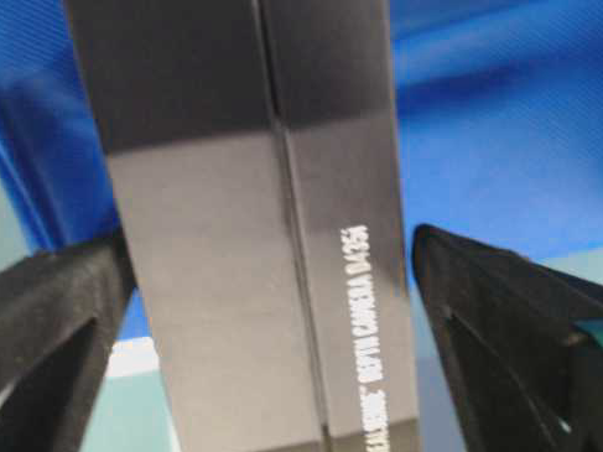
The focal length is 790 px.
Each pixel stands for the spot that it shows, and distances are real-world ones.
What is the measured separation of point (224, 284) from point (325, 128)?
36mm

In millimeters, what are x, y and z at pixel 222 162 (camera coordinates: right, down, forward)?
(-13, -11, 134)

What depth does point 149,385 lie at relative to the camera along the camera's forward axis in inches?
10.12

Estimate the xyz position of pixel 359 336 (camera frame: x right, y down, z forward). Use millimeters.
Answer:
(12, 22, 158)

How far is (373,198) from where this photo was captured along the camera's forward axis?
0.14 m

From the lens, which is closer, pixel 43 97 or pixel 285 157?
pixel 285 157

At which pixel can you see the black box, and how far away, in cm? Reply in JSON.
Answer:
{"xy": [248, 206], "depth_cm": 13.9}

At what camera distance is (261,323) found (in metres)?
0.15

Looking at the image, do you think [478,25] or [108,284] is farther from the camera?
[478,25]

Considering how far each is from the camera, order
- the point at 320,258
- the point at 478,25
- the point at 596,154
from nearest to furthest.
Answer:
the point at 320,258
the point at 478,25
the point at 596,154

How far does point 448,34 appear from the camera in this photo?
22.2 centimetres

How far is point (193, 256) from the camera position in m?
0.14

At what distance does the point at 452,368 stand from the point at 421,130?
0.11 meters

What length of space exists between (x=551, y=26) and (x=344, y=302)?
0.12 metres

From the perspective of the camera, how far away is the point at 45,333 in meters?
0.12

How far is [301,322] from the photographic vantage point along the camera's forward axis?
0.505 feet

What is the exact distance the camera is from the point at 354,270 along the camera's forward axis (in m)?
0.15

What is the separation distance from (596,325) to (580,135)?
155mm
